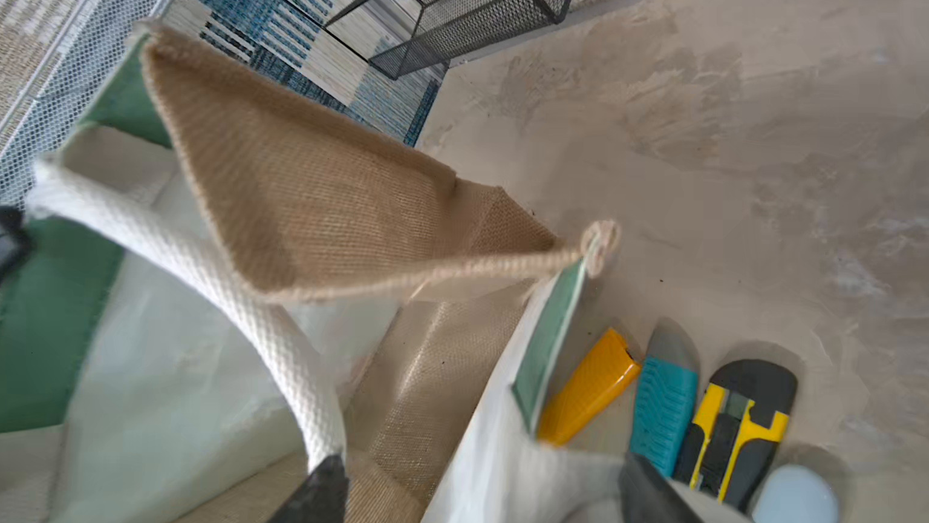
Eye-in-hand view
- If the orange cutter at (587,388) were pushed sideways until it fit snugly against the yellow-and-black cutter at (740,424), which way would it travel in the photo, right or left?
= right
- If a robot correctly reported which side of the pale blue cutter at (796,512) the orange cutter at (587,388) is on, what did it report, left or right?
= left
- Does the teal cutter at (663,412) appear somewhere other than right of the photo's centre?
= no
- Which way, left or right, is the wrong direction to pan the camera to centre the teal cutter at (663,412)?
= left
- After spinning the image a half circle, would the pale blue cutter at (796,512) lie right or left of centre?
= left
